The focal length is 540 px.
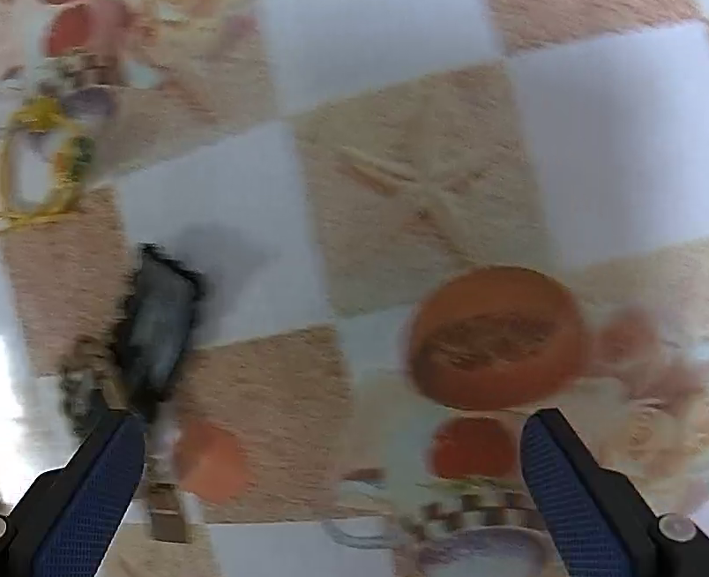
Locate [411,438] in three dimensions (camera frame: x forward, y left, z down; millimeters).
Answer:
(162, -18, 46)

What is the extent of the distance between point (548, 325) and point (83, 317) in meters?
0.160

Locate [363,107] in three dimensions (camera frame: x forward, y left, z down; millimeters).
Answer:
(152, -3, -53)

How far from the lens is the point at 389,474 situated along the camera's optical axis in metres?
0.164

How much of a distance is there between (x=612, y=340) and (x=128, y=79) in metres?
0.178

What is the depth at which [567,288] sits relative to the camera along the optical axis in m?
0.146

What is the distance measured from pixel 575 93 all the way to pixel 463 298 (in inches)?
2.66

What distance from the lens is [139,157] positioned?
0.170 meters

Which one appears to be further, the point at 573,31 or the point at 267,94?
the point at 267,94

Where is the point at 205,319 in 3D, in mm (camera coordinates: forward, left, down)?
(172, 48, 10)

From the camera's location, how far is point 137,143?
169mm

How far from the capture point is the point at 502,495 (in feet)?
0.511

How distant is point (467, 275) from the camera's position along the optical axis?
152 mm

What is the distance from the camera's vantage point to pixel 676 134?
0.435ft

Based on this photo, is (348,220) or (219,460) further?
(219,460)

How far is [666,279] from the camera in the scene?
0.139 m

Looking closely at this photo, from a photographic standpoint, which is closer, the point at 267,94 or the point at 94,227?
the point at 267,94

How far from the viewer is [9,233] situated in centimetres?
18.8

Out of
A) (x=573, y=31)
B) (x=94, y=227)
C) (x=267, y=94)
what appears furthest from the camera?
(x=94, y=227)

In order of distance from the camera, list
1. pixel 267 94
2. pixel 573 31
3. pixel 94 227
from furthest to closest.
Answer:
pixel 94 227, pixel 267 94, pixel 573 31

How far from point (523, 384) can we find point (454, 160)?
6.7 centimetres

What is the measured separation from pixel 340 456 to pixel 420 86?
0.378 feet

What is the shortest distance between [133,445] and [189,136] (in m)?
0.102
